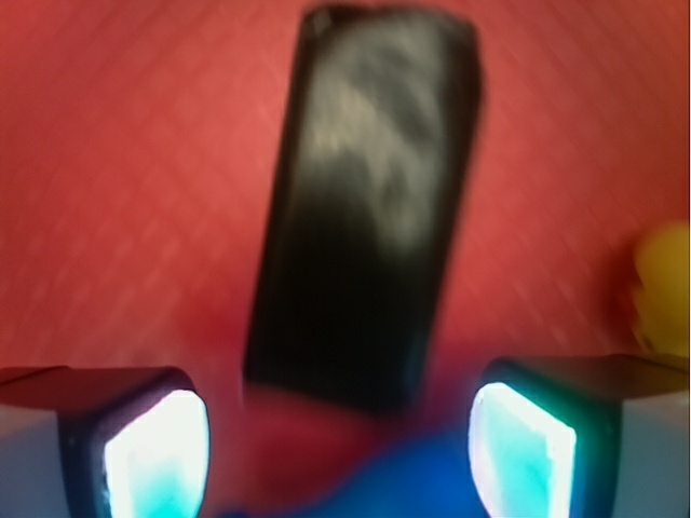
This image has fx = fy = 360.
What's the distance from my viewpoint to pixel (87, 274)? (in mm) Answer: Around 87 mm.
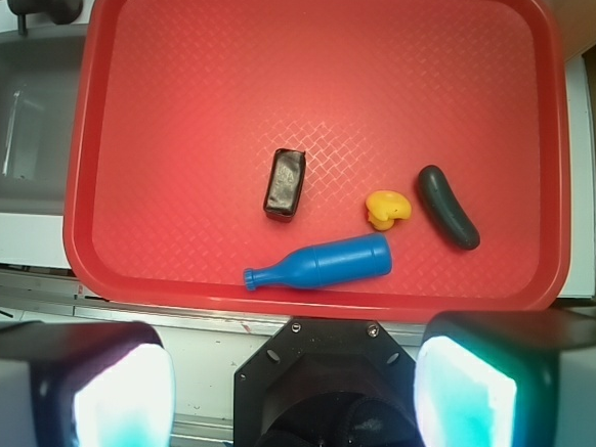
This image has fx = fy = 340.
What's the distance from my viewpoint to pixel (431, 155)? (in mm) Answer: Around 289 mm.
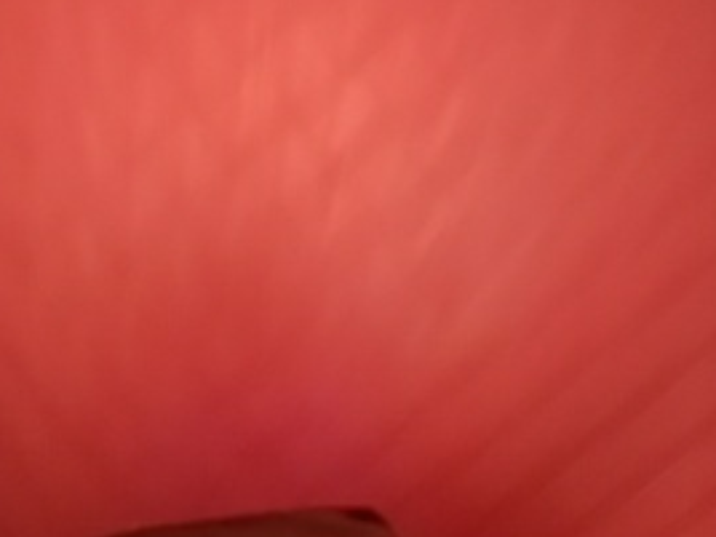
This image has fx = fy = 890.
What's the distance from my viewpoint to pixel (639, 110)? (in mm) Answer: Around 126 mm.
